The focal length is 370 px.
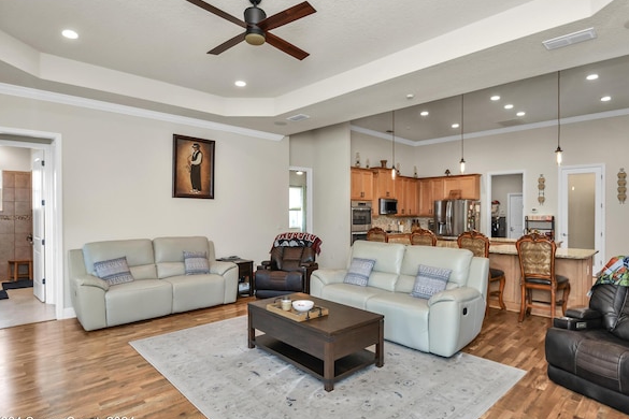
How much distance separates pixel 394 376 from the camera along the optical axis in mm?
3044

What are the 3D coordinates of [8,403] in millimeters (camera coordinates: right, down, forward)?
(-2231, 1416, 2734)

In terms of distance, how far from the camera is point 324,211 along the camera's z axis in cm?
772

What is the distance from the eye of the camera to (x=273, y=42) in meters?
3.19

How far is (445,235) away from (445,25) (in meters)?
6.04

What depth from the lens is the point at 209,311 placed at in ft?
17.0

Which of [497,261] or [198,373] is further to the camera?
[497,261]

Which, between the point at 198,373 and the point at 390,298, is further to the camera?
the point at 390,298

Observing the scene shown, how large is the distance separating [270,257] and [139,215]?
2.28 meters

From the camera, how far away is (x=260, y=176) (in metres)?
6.89

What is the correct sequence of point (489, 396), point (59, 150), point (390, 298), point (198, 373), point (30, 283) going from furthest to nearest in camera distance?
point (30, 283)
point (59, 150)
point (390, 298)
point (198, 373)
point (489, 396)

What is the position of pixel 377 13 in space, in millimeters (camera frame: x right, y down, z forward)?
(571, -1755, 3285)

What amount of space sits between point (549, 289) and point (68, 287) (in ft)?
20.0

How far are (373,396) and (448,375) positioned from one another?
768 millimetres

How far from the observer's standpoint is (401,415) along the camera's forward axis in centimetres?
249

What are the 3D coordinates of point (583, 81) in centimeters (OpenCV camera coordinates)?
(388, -185, 519)

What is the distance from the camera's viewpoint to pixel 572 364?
2.71 metres

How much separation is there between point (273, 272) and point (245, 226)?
134cm

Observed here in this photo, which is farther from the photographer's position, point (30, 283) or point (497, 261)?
point (30, 283)

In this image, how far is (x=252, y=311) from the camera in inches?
146

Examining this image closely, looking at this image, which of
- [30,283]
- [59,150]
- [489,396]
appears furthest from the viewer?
[30,283]

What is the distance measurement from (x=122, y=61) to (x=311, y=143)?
4.18 meters

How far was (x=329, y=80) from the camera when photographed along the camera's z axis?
4.90 metres
